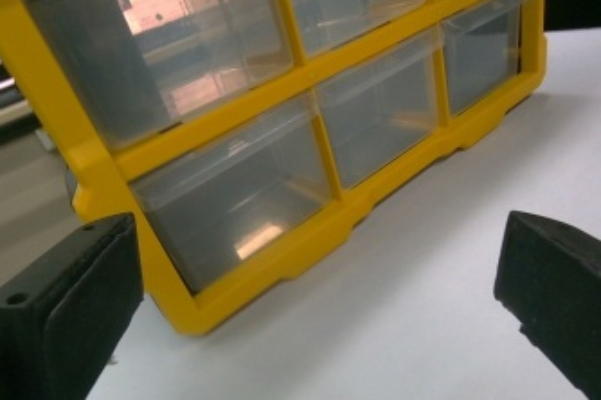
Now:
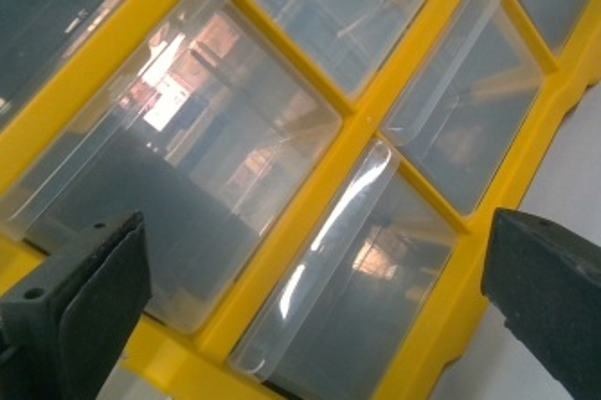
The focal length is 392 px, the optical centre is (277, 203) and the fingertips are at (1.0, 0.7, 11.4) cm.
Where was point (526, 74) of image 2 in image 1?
[428, 121]
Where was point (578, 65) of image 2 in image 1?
[459, 129]
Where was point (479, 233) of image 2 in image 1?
[345, 203]
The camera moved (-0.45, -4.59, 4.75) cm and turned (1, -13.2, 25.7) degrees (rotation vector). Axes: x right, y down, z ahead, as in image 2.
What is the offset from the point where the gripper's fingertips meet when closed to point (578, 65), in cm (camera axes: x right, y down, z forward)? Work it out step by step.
Same point in image 1: (459, 129)
Lens distortion: small
With the camera's turn undone = (459, 129) rotated by (-1, 13.2, -25.7) degrees = (521, 24)
Disparity in x = 521 − 578 = -57 px
Pixels from centre = 521 − 277 = 244 px
Depth = (focal length × move right − pixels from centre × move ahead) ÷ disparity = (392 × (-0.45) − 244 × 4.75) ÷ (-57) = (-176.4 − 1159) ÷ (-57) = -1335.4 ÷ (-57) = 23.4 cm
Right of the camera ≈ 18.2 cm
Down from the camera ≈ -8.4 cm
From the fingertips = (right, down, depth) − fingertips = (18.2, -8.4, 23.4) − (1.0, 0.7, 11.4) = (17.2, -9.1, 12.0) cm
Would the fingertips close on that exact spot? no
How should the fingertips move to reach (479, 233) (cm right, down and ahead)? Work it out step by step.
Same point in image 1: (345, 203)
Lens distortion: small
With the camera's turn undone = (345, 203) rotated by (-1, 13.2, -25.7) degrees = (435, 157)
Disparity in y = 157 − 233 = -76 px
Pixels from centre = 157 − 203 = -46 px
Depth = (focal length × move down − pixels from centre × move ahead) ÷ disparity = (392 × (-4.59) − (-46) × 4.75) ÷ (-76) = (-1799.28 − (-218.5)) ÷ (-76) = -1580.78 ÷ (-76) = 20.8 cm
Right of the camera = (x − centre x) × depth ÷ focal length = (479 − 277) × 20.8 ÷ 392 = 10.7 cm
Down from the camera = (y − centre y) × depth ÷ focal length = (233 − 203) × 20.8 ÷ 392 = 1.6 cm
From the fingertips = (right, down, depth) − fingertips = (10.7, 1.6, 20.8) − (1.0, 0.7, 11.4) = (9.7, 0.9, 9.4) cm
Would the fingertips close on that exact spot? no
